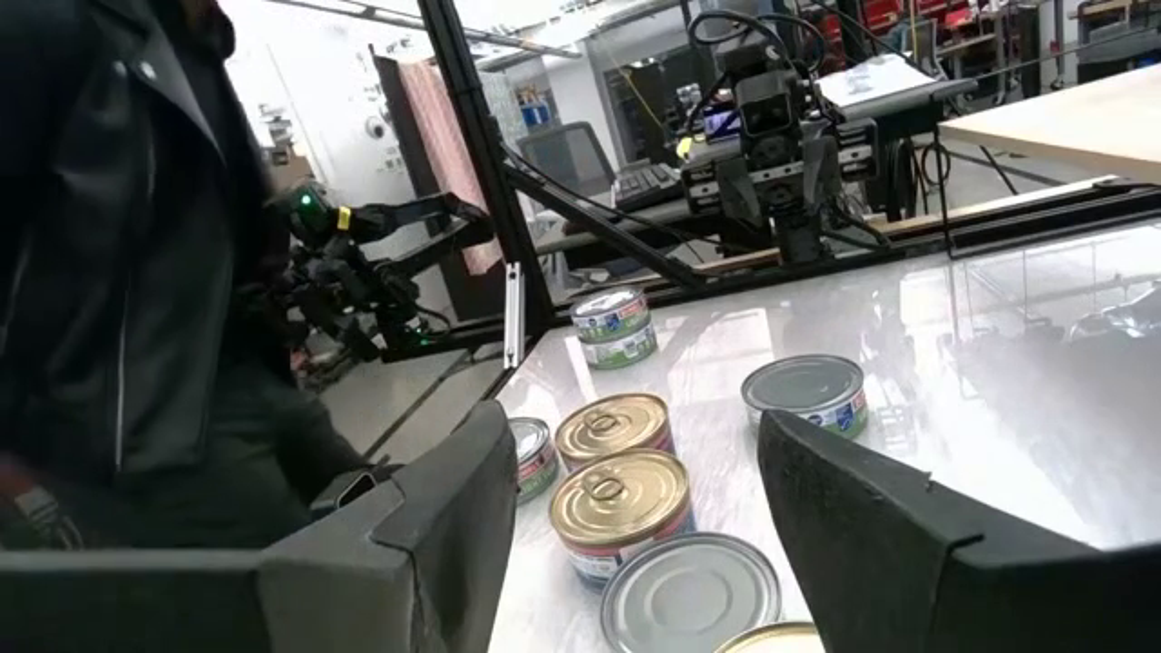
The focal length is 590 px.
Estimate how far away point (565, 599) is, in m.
0.345
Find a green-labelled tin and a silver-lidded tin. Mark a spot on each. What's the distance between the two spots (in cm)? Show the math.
Green-labelled tin: at (610, 314), depth ≈ 61.4 cm
Silver-lidded tin: at (695, 592), depth ≈ 27.6 cm
Difference in the image plane ≈ 14.3 cm
Depth difference = 61.4 - 27.6 = 33.8 cm
Straight-line distance = √(difference in the image plane² + depth difference²) = √(14.3² + 33.8²) = 36.7 cm
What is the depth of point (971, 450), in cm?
35.8
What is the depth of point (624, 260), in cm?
92.8
